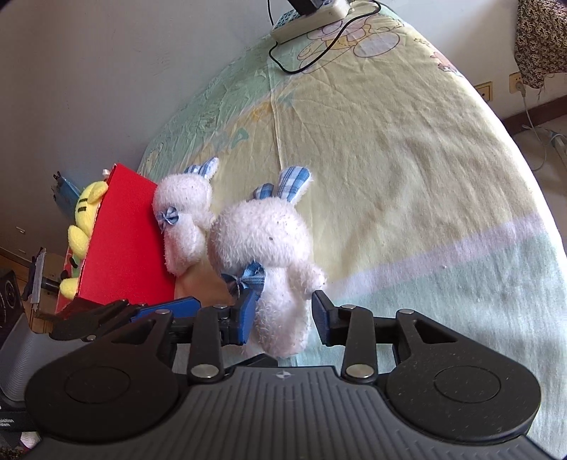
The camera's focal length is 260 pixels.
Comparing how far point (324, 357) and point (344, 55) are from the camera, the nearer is point (324, 357).
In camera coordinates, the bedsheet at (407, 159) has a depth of 186 millimeters.
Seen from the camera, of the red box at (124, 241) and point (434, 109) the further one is the red box at (124, 241).
